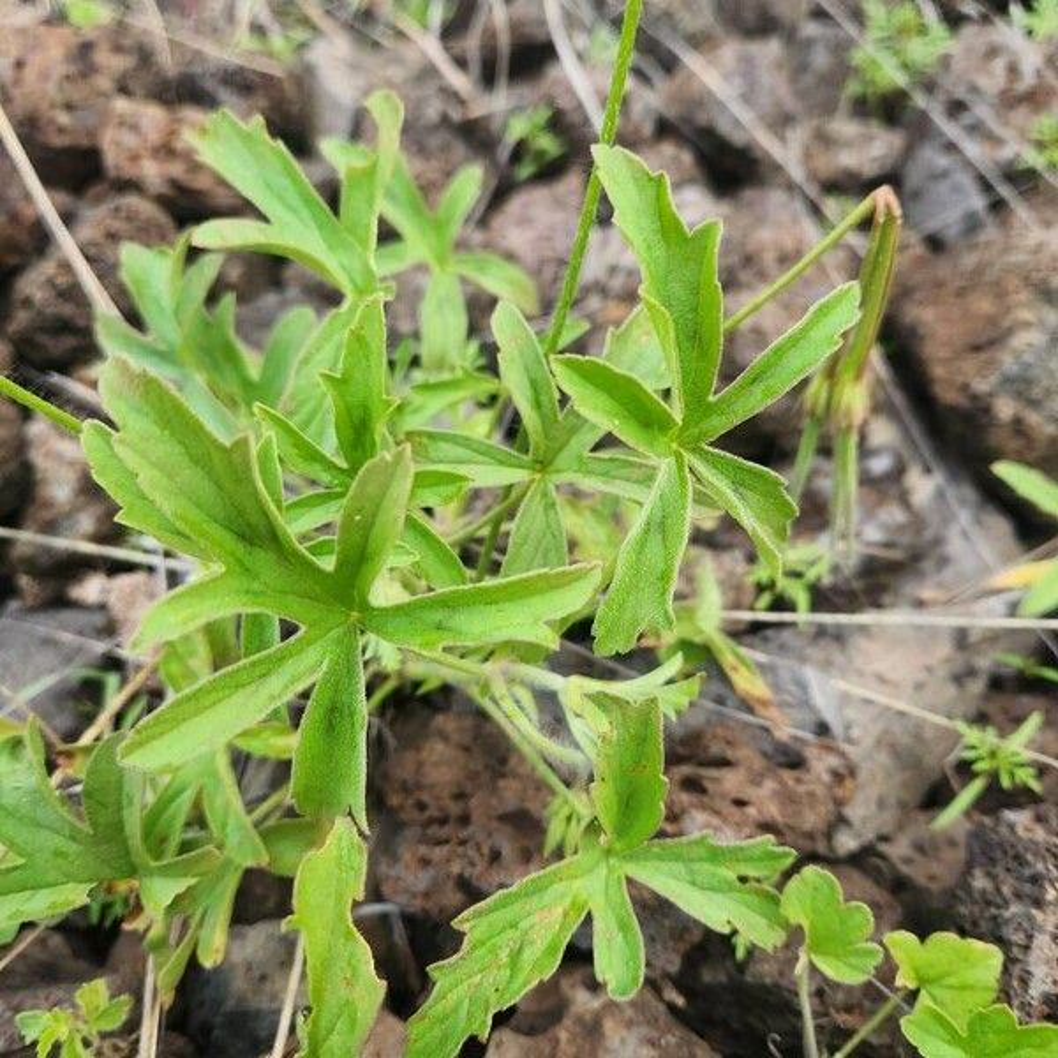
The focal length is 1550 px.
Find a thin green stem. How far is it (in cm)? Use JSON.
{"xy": [801, 265], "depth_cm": 21.0}
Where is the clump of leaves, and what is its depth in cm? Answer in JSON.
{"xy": [993, 764], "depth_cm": 23.3}
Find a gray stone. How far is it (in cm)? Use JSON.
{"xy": [942, 193], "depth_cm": 29.4}
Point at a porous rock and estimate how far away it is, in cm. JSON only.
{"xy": [455, 815], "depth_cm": 22.8}
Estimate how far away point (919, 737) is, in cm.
24.4
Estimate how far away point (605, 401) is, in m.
0.191
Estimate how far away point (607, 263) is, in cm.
28.4
